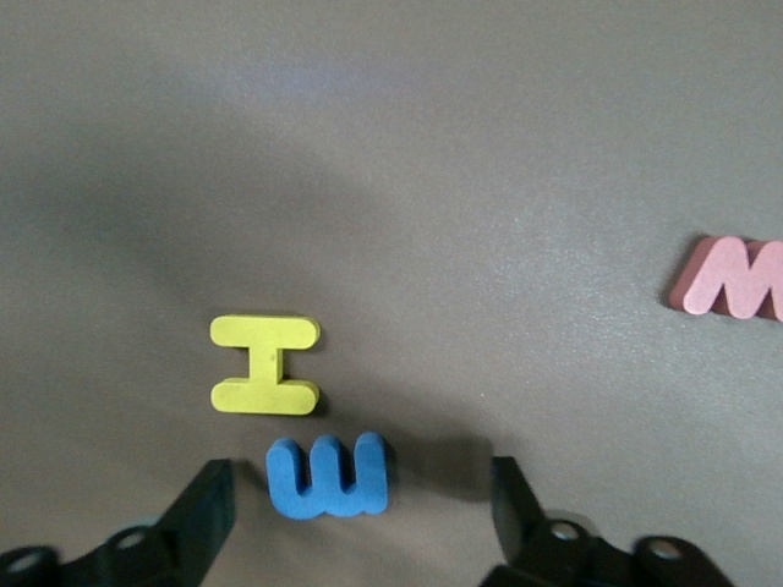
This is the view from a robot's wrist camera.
Operator: For the small yellow letter at pixel column 264, row 335, what's the left/right correction for the gripper in inches? A rough figure will do.
Robot: left: 1 in
Operator: which way in the cam pic up or down so the jaws face the small yellow letter at pixel column 264, row 335
Robot: up
